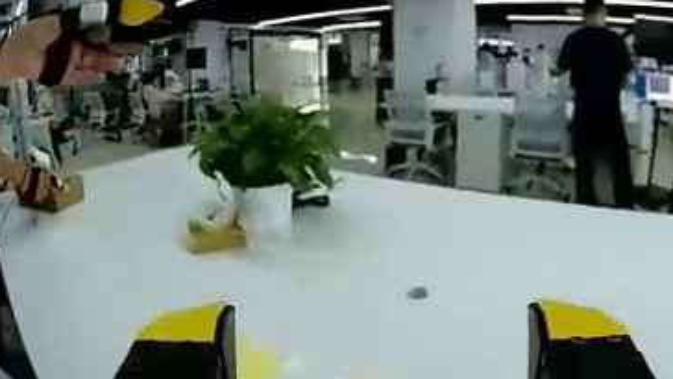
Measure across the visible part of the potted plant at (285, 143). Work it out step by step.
Real size: about 28.4 cm
Opposite edges: (229, 184), (322, 118)
Size in pixels = sqrt((322 - 229)^2 + (184 - 118)^2) = 114 px
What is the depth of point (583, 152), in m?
2.716
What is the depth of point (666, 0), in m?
4.689
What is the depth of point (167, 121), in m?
5.379
